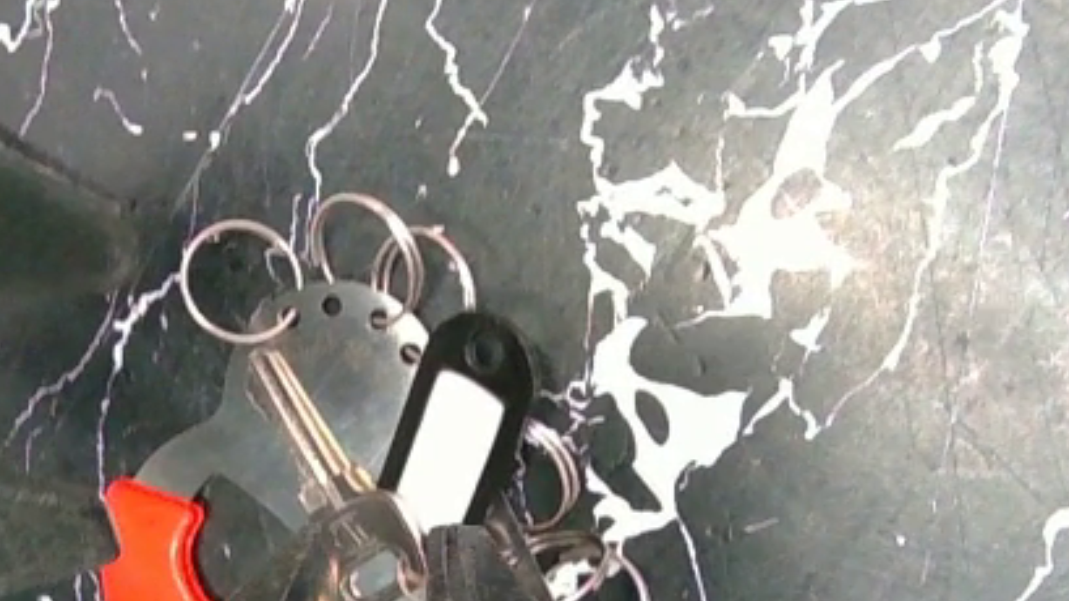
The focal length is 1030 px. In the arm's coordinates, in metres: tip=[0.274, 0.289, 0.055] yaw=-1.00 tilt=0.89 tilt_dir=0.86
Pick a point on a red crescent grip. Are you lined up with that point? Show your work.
Red crescent grip: at (152, 586)
Going straight down, the gripper lands at: (456, 513)
Gap right in the picture ≈ -0.060 m
Gap up in the picture ≈ -0.016 m
Picture right, in the arm's axes = (cos(yaw), sin(yaw)) = (cos(-1.00), sin(-1.00)) = (0.540, -0.841)
Picture up, in the arm's axes = (-sin(yaw), cos(yaw)) = (0.841, 0.540)
Move = gap right × picture right + gap up × picture up = -0.060 × (0.540, -0.841) + (-0.016) × (0.841, 0.540) = (-0.046, 0.042) m
New position = tip + move = (0.274, 0.289) + (-0.046, 0.042) = (0.228, 0.331) m
Length of the move = √((-0.046)² + 0.042²) = 0.062 m
Lined up (within 0.02 m)? 0.062 ≥ 0.02, so no
